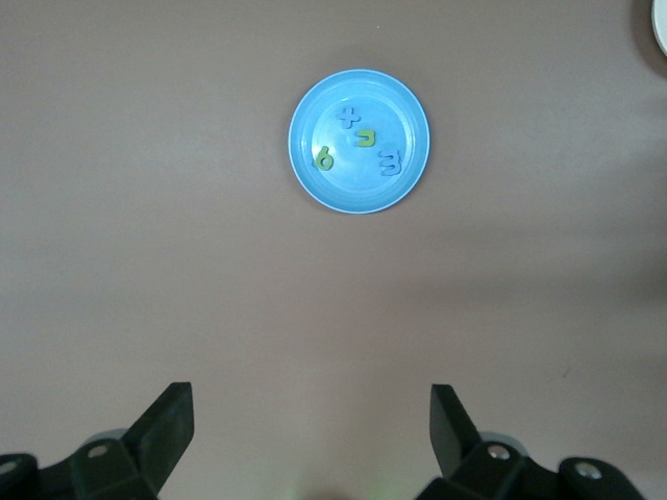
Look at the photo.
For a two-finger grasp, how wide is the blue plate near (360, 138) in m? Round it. The blue plate near (360, 138): about 0.20 m.
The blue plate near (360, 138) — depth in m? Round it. The depth is 0.59 m.
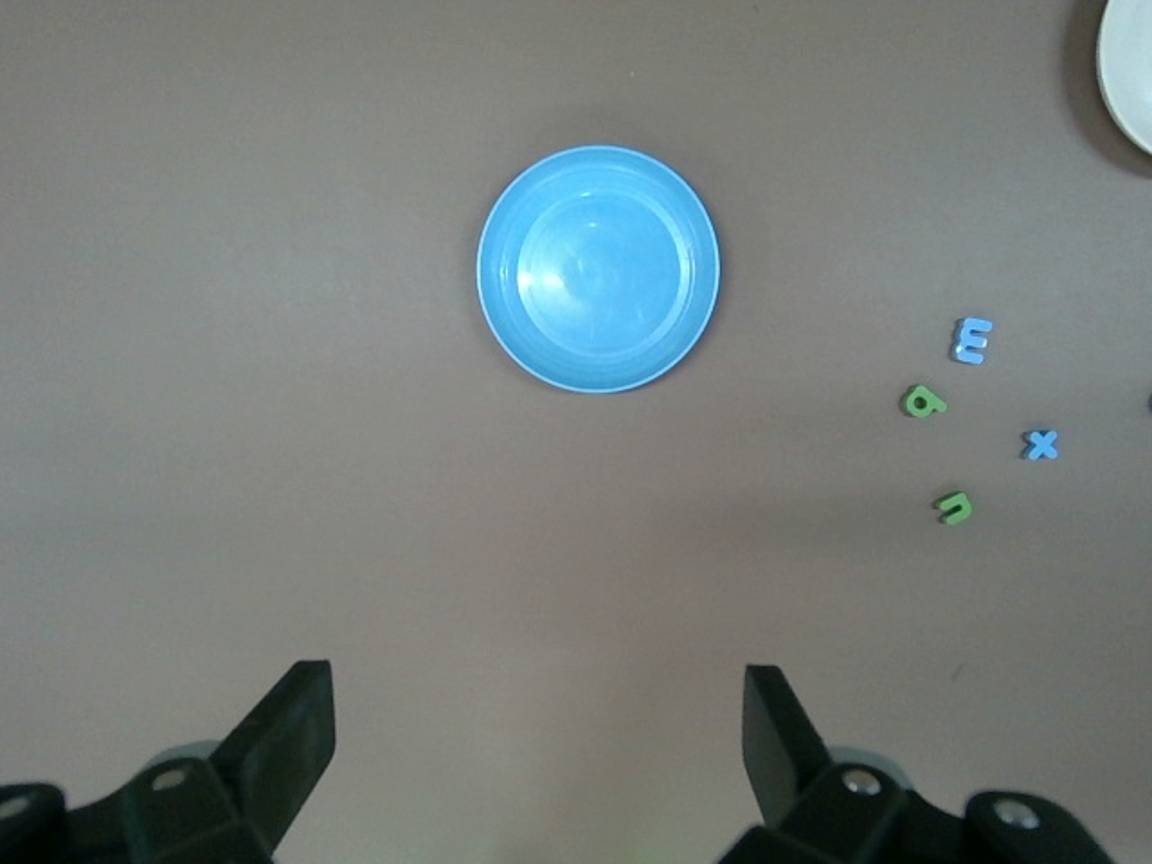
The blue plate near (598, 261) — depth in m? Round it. The depth is 0.59 m.
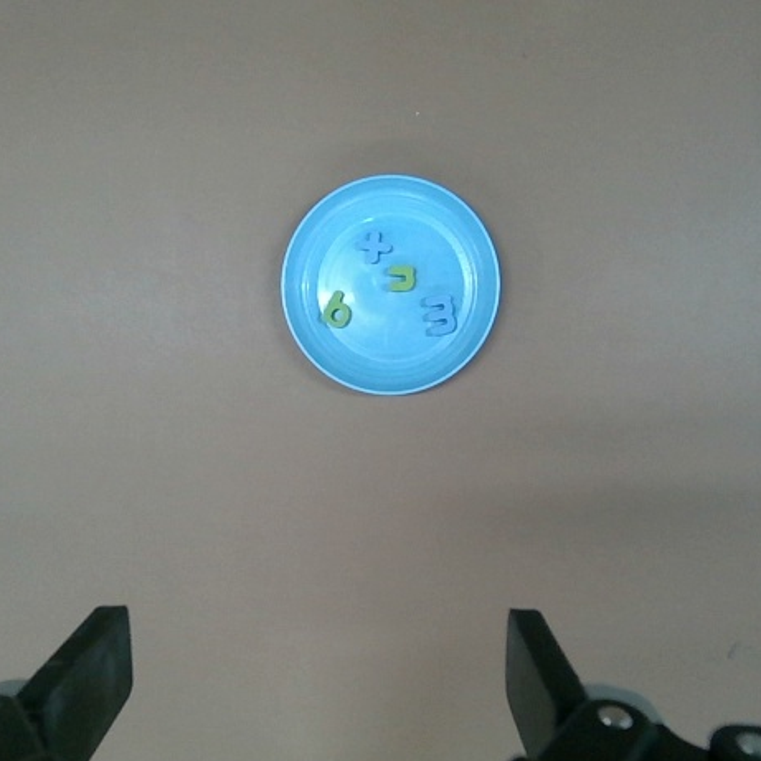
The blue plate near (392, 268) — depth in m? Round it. The depth is 0.60 m.
